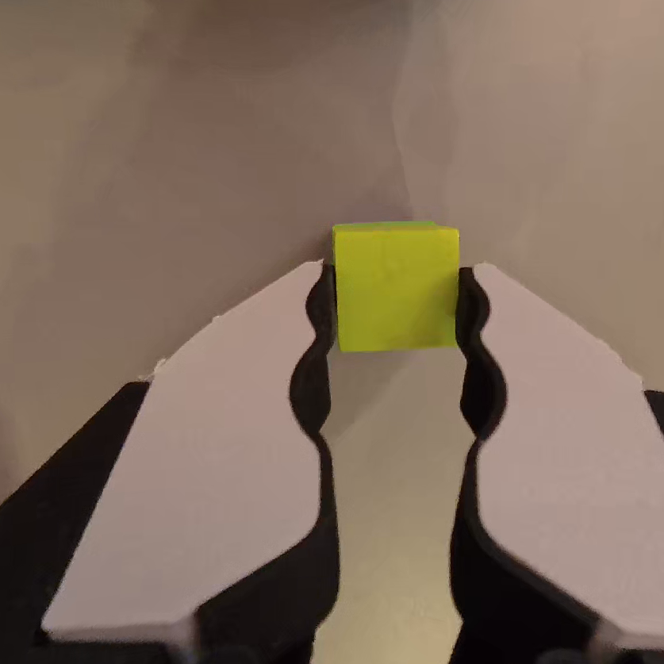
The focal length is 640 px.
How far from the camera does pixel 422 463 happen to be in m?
0.219

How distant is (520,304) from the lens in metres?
0.109

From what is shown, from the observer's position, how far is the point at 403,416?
0.216 meters

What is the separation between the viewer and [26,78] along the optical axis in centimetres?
19.6

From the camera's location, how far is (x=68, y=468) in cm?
8.3

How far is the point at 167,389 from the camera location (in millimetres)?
94

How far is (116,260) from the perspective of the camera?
0.677 feet

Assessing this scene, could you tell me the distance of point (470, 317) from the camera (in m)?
0.121

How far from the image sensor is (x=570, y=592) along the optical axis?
0.210 feet
